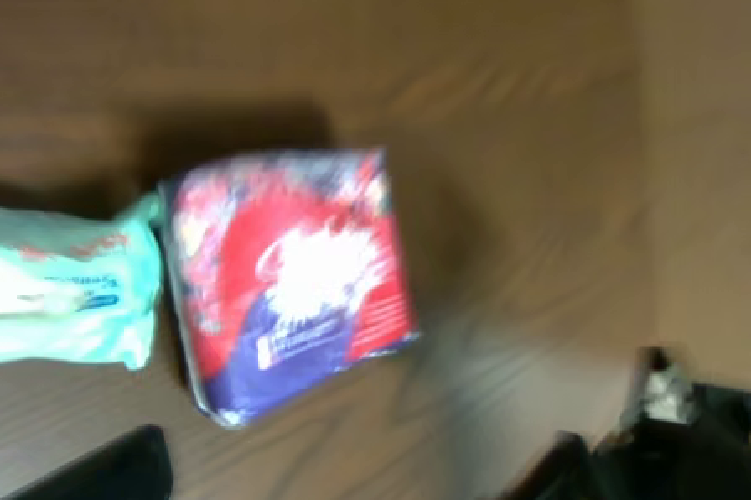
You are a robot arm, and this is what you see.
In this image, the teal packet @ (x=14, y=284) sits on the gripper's left.
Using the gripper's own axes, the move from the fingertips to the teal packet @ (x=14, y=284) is 0.150 m to the left, 0.022 m down and 0.104 m forward.
